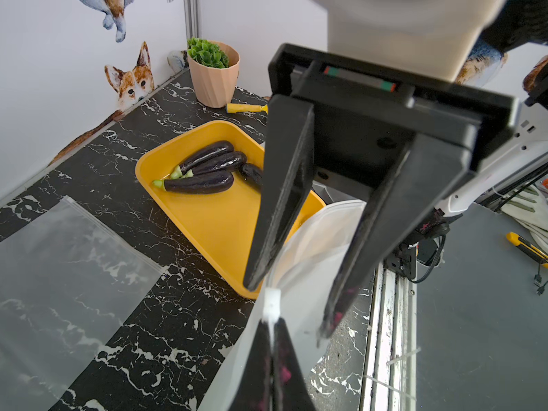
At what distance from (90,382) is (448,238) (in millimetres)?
774

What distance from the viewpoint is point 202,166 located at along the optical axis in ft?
1.659

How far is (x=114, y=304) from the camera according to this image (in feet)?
1.221

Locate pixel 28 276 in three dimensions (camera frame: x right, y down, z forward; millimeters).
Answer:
(-391, 106, 366)

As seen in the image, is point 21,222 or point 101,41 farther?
point 101,41

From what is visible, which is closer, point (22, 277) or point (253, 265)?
point (253, 265)

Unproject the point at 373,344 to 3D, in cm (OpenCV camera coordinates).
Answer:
(18.4, 23.9, 43.0)

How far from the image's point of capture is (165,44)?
0.639 meters

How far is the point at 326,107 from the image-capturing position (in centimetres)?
9.6

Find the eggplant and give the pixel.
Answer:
[201, 185]

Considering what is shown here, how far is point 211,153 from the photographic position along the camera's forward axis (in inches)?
20.70

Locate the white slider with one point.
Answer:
(272, 302)

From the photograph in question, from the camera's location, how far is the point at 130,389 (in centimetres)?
32.7

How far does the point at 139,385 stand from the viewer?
1.087ft

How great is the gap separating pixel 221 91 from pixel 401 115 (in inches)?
23.94

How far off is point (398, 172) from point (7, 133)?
60.6cm

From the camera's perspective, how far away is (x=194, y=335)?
37.6cm

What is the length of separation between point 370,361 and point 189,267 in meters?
0.359
